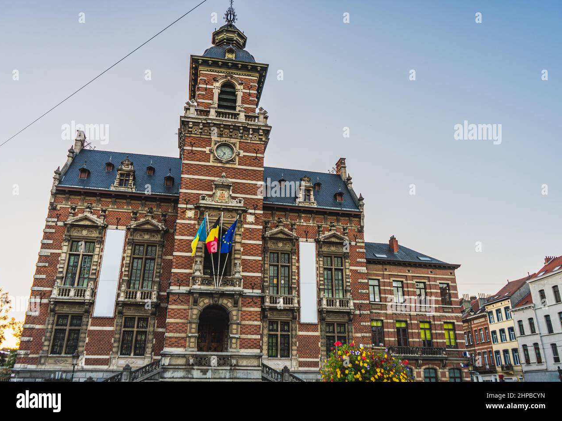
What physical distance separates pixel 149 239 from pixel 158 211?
6.71 ft

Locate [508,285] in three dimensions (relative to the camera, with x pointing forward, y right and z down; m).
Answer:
(49.80, 28.82, 9.54)

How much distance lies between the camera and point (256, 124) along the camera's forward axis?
2748 centimetres

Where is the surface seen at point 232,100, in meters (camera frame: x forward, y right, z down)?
(28.86, -3.54, -8.10)

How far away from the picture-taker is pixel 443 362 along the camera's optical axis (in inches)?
1175

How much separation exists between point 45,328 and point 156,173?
41.4 ft

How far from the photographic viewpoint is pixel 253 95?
2909 cm

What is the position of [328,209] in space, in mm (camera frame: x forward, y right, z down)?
(29549, 3586, -52)

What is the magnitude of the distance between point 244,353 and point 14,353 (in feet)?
128

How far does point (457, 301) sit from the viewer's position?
32.4m

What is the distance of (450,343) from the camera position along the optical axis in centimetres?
3112

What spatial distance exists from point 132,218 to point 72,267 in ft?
15.3

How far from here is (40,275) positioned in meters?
24.3

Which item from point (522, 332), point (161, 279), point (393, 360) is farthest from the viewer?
point (522, 332)

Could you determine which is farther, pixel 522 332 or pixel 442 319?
pixel 522 332

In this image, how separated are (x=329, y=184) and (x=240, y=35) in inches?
571

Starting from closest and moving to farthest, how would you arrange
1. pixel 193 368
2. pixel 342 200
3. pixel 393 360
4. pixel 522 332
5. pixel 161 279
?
pixel 393 360, pixel 193 368, pixel 161 279, pixel 342 200, pixel 522 332

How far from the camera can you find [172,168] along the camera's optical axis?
101 ft

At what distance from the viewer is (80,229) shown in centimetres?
2560

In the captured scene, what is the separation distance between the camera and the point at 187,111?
2723 centimetres

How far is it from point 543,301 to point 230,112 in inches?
1452

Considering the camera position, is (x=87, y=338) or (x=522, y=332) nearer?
(x=87, y=338)
